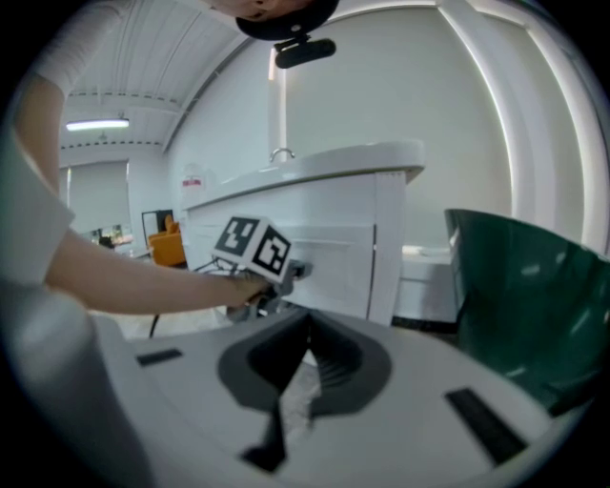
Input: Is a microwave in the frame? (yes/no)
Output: No
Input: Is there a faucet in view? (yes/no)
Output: Yes
